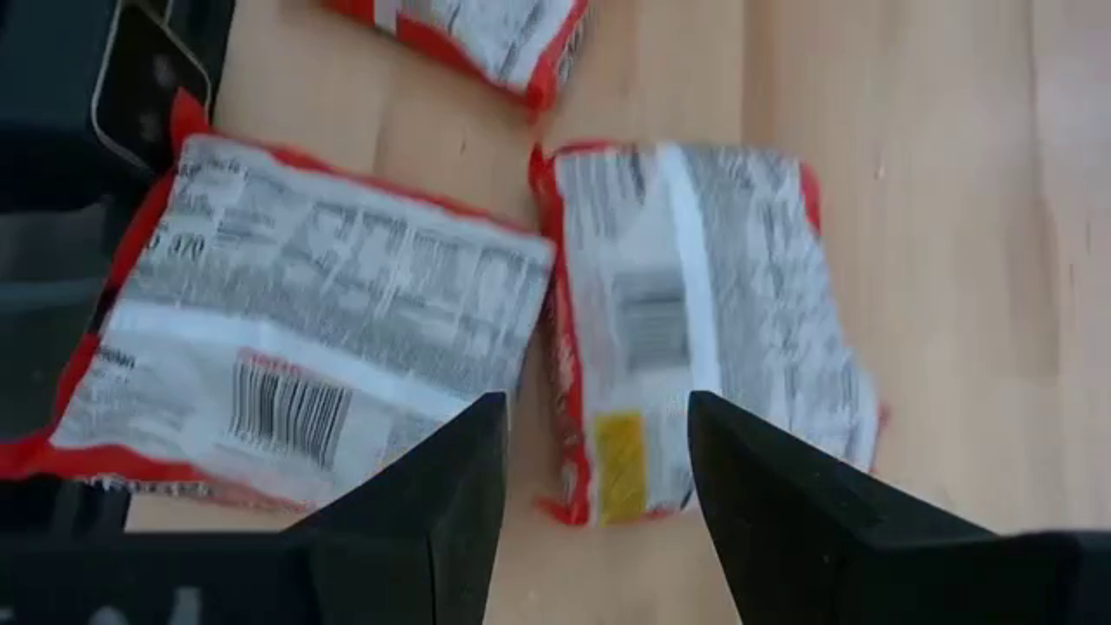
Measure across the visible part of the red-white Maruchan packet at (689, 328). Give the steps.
Actual size ≈ 8.7 cm
Endpoints: (553, 335), (837, 321)
Size in the image = √((837 − 553)² + (335 − 321)²) = 284 px
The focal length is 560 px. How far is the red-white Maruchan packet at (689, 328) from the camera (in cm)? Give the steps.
Depth = focal length × actual size / size in the image = 560 × 8.7 / 284 = 17.2 cm
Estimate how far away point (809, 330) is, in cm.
16.9
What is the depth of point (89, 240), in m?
0.177
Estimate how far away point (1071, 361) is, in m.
0.228
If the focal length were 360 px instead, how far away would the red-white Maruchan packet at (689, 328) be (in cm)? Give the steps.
Depth = focal length × actual size / size in the image = 360 × 8.7 / 284 = 11.0 cm
